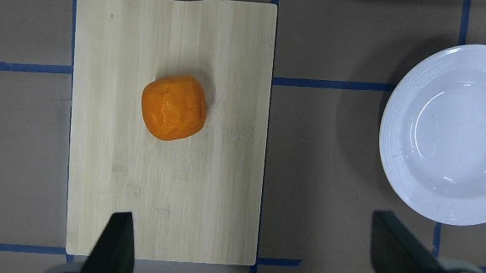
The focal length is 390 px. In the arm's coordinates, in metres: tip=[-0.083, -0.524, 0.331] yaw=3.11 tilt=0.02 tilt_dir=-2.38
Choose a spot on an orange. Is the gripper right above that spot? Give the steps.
Orange: at (174, 107)
Spot straight below the gripper: (224, 104)
Error right in the picture ≈ -0.055 m
Error up in the picture ≈ 0.008 m
Picture right, in the arm's axes = (cos(yaw), sin(yaw)) = (cos(3.11), sin(3.11)) = (-1.000, 0.032)
Picture up, in the arm's axes = (-sin(yaw), cos(yaw)) = (-0.032, -1.000)
Move = error right × picture right + error up × picture up = -0.055 × (-1.000, 0.032) + 0.008 × (-0.032, -1.000) = (0.055, -0.010) m
Target = tip + move = (-0.083, -0.524) + (0.055, -0.010) = (-0.028, -0.534) m
Length of the move = √(0.055² + (-0.010)²) = 0.056 m
Lined up (within 0.02 m)? 0.056 ≥ 0.02, so no
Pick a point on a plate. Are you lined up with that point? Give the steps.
Plate: at (432, 134)
Spot straight below the gripper: (224, 104)
Error right in the picture ≈ 0.263 m
Error up in the picture ≈ -0.043 m
Picture right, in the arm's axes = (cos(yaw), sin(yaw)) = (cos(3.11), sin(3.11)) = (-1.000, 0.032)
Picture up, in the arm's axes = (-sin(yaw), cos(yaw)) = (-0.032, -1.000)
Move = error right × picture right + error up × picture up = 0.263 × (-1.000, 0.032) + (-0.043) × (-0.032, -1.000) = (-0.262, 0.051) m
Target = tip + move = (-0.083, -0.524) + (-0.262, 0.051) = (-0.345, -0.473) m
Length of the move = √((-0.262)² + 0.051²) = 0.267 m
Lined up (within 0.02 m)? 0.267 ≥ 0.02, so no
